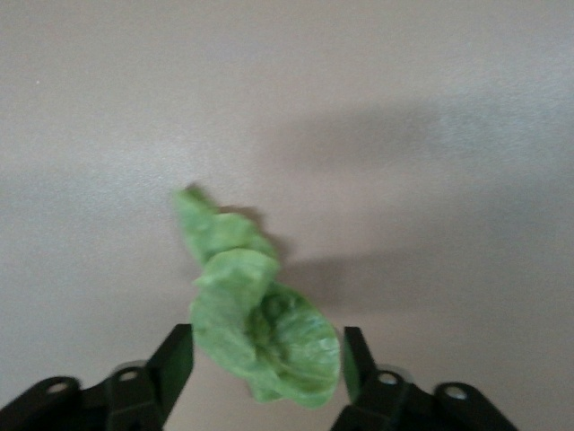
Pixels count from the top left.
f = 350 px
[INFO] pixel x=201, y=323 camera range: 181 millimetres
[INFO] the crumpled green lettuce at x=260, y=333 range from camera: 185 millimetres
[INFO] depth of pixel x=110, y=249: 209 millimetres
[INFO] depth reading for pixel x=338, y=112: 192 millimetres
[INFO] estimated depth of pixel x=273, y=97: 191 millimetres
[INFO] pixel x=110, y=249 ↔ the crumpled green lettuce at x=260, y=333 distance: 105 millimetres
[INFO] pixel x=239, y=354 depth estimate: 178 millimetres
